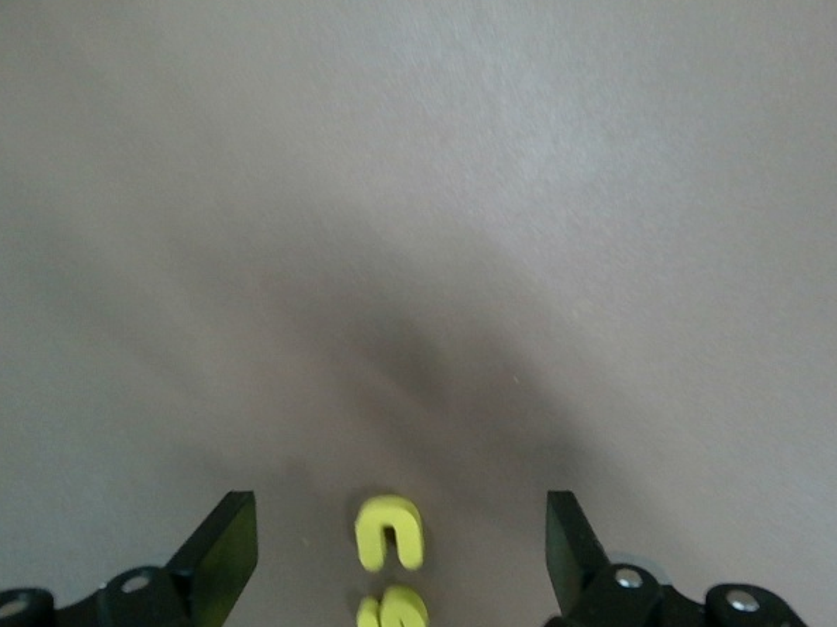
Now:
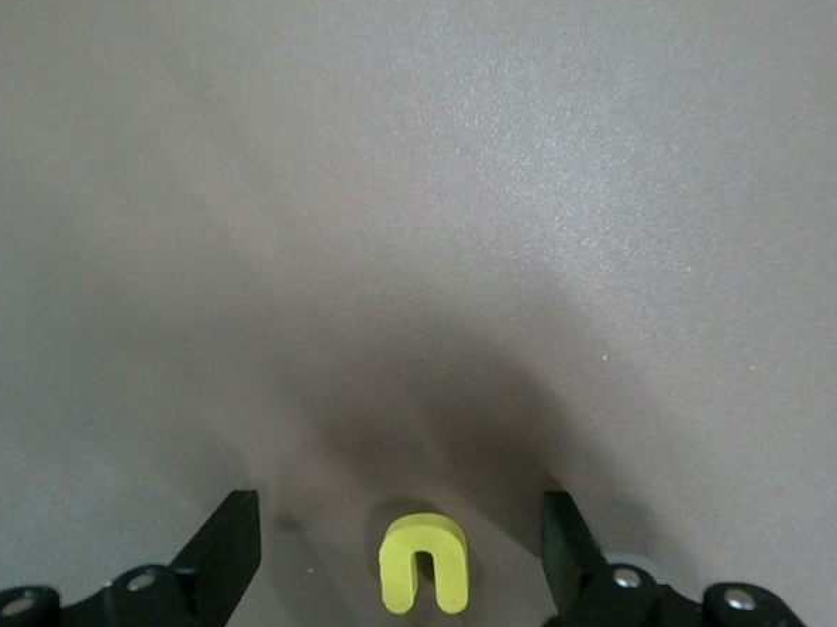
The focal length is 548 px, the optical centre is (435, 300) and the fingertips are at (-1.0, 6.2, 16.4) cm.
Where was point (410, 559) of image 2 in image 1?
[379, 532]
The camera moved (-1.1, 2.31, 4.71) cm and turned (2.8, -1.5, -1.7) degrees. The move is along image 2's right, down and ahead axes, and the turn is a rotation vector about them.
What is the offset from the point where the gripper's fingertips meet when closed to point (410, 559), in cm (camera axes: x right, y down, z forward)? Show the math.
Match in image 1: (379, 532)
Lens distortion: small
Corrected for the turn = (379, 532) rotated by (-2.8, 1.5, 1.7) degrees = (385, 562)
Parallax in x = 385 - 410 = -25 px
Pixels from centre = 385 - 435 = -50 px
Depth = (focal length * move right - pixels from centre * move ahead) / parallax = (548 * (-1.1) - (-50) * 4.71) / (-25) = (-602.8 - (-235.5)) / (-25) = -367.3 / (-25) = 14.7 cm
Right of the camera = (x - centre x) * depth / focal length = (410 - 435) * 14.7 / 548 = -0.7 cm
Down from the camera = (y - centre y) * depth / focal length = (559 - 300) * 14.7 / 548 = 6.9 cm
From the fingertips = (right, down, depth) - fingertips = (-0.7, 6.9, 14.7) - (-1.0, 6.2, 16.4) = (0.3, 0.7, -1.7) cm
Would the fingertips close on that exact spot? yes
